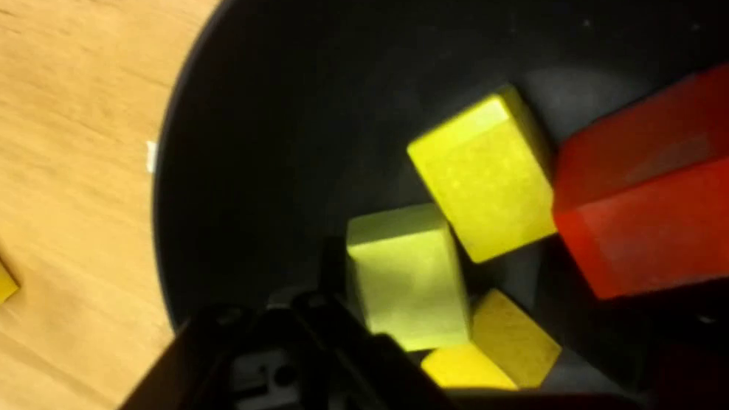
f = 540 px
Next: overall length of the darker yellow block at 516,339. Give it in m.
~0.029 metres
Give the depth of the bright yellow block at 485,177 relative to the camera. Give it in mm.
~138 millimetres
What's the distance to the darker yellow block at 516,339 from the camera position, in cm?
~16.4 centimetres
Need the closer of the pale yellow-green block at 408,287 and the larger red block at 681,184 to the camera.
the larger red block
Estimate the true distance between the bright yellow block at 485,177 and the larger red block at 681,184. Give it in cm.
~4.6 centimetres
